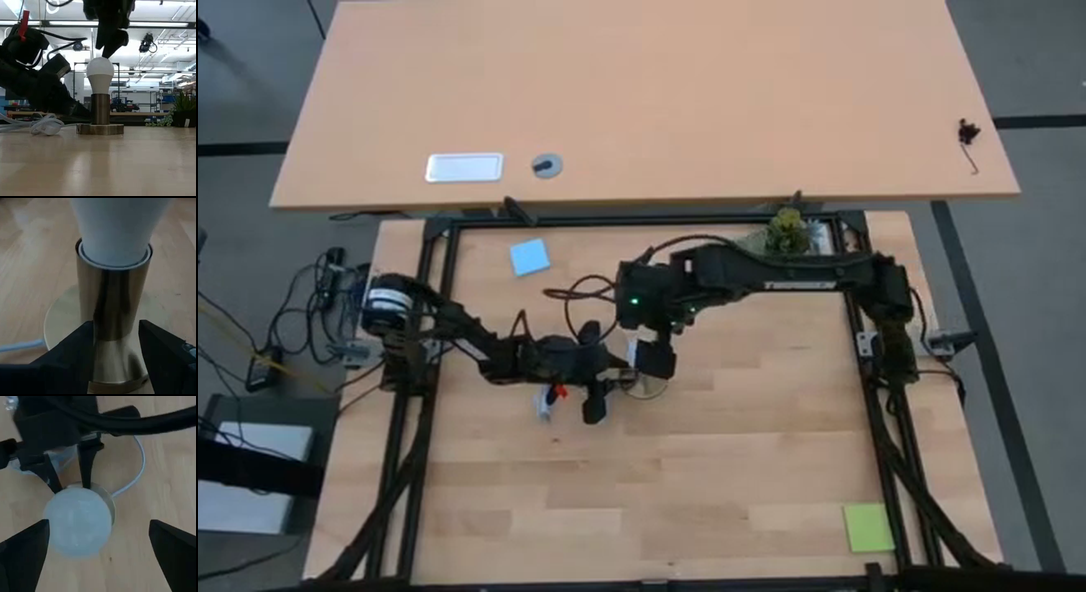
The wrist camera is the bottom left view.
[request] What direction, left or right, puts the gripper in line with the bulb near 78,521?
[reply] The bulb near 78,521? left.
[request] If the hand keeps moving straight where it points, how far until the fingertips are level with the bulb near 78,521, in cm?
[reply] Estimated 4.4 centimetres.
